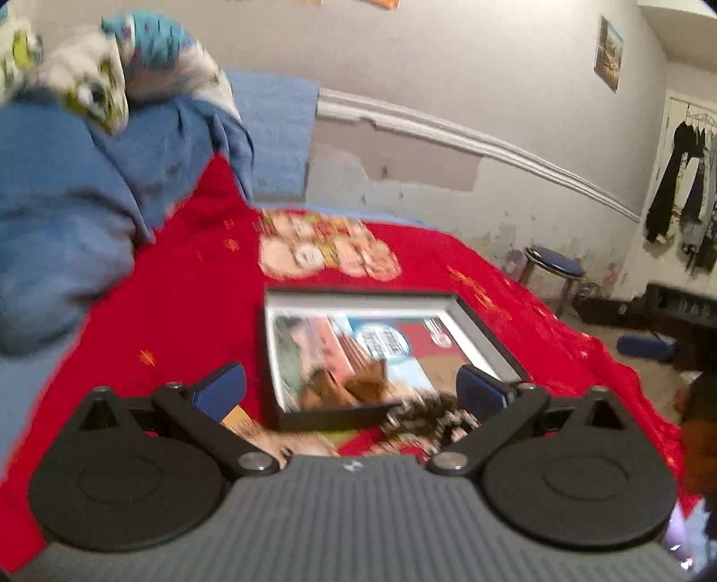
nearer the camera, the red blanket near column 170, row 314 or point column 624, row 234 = the red blanket near column 170, row 314
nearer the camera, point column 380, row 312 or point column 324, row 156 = point column 380, row 312
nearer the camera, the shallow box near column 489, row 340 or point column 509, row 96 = the shallow box near column 489, row 340
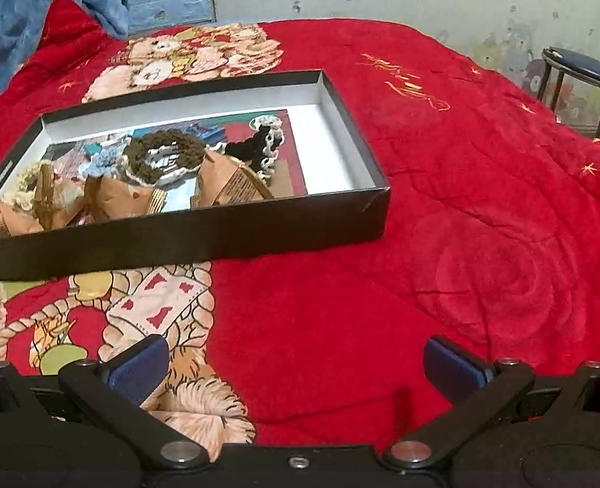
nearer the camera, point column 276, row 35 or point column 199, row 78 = point column 199, row 78
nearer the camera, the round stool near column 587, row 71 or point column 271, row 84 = point column 271, row 84
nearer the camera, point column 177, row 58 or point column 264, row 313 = point column 264, row 313
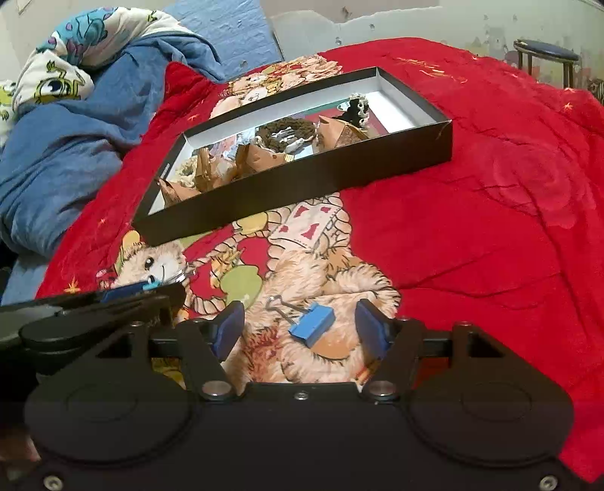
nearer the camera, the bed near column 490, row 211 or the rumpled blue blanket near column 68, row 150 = the bed
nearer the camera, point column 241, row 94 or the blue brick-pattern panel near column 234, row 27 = point column 241, row 94
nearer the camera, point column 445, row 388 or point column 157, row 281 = point column 445, row 388
